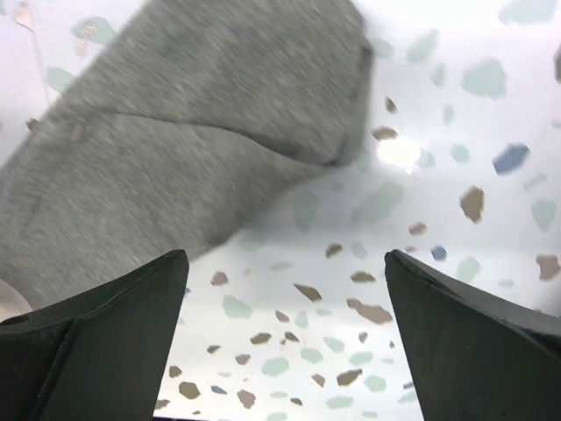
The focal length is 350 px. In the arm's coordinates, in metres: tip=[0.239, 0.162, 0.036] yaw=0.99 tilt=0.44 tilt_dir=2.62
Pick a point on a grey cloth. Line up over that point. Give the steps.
Grey cloth: at (219, 103)
Going straight down, the gripper lands at: (286, 227)
Error right in the image ≈ -0.028 m
Error up in the image ≈ 0.061 m
Image right, in the arm's axes = (cos(yaw), sin(yaw)) = (cos(0.99), sin(0.99)) = (0.549, 0.836)
Image up, in the arm's axes = (-sin(yaw), cos(yaw)) = (-0.836, 0.549)
Move = error right × image right + error up × image up = -0.028 × (0.549, 0.836) + 0.061 × (-0.836, 0.549) = (-0.066, 0.010) m
New position = tip + move = (0.239, 0.162) + (-0.066, 0.010) = (0.173, 0.172) m
Distance to move = √((-0.066)² + 0.010²) = 0.067 m
Lined up before the move (within 0.02 m)? 0.067 ≥ 0.02, so no
